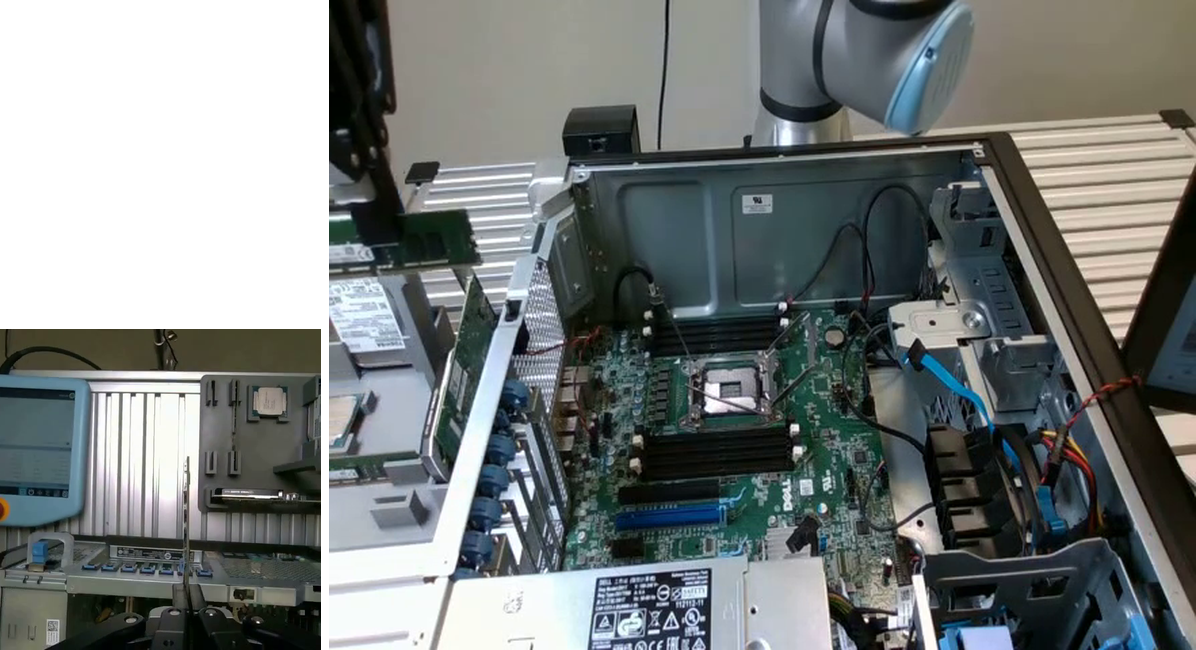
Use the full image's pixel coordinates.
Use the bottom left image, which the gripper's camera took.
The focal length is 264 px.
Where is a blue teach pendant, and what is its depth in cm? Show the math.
Pixel: (12, 450)
Edge pixels: (15, 525), (21, 376)
Size in the image = √((21 - 15)² + (525 - 376)²) = 149 px
Physical size ≈ 22.8 cm
Depth = focal length × physical size / size in the image = 264 × 22.8 / 149 = 40.4 cm
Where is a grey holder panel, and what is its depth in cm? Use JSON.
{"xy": [219, 430], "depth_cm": 41.1}
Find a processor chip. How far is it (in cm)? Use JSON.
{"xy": [268, 401], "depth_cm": 39.7}
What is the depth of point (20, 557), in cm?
28.5
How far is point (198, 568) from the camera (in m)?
0.314
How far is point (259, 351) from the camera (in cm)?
128.8
